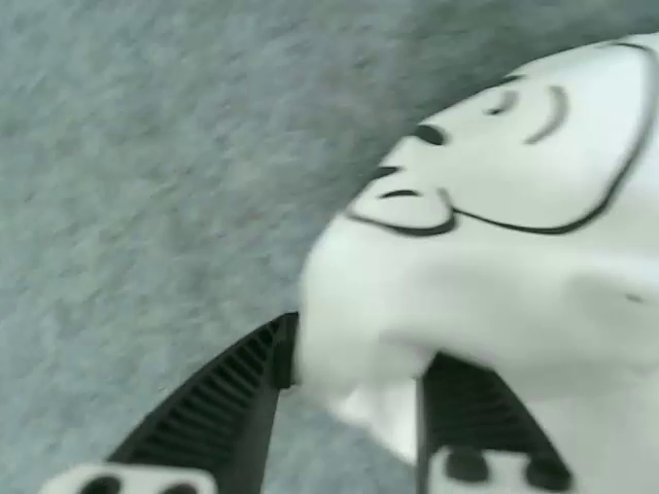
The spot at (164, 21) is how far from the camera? I'd say 0.225 metres.
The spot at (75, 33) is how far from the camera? I'd say 0.233 metres.
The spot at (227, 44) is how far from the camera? I'd say 0.220 metres.
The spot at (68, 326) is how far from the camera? I'd say 0.228 metres.
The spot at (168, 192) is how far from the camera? I'd say 0.221 metres.
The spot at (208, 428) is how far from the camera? I'd say 0.088 metres.
